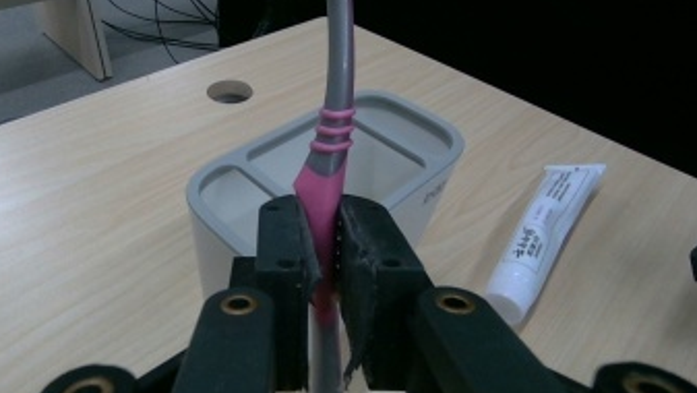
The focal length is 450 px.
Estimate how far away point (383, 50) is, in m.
0.57
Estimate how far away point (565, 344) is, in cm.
29.0
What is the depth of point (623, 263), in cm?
34.3
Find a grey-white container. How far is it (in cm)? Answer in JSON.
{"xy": [406, 149], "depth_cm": 23.9}
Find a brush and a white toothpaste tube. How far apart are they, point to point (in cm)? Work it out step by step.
Brush: pixel (317, 185), depth ≈ 10.2 cm
White toothpaste tube: pixel (571, 180), depth ≈ 36.6 cm
Gap across the image ≈ 22.9 cm
Depth gap = 36.6 − 10.2 = 26.4 cm
Distance = √(gap across the image² + depth gap²) = √(22.9² + 26.4²) = 34.9 cm
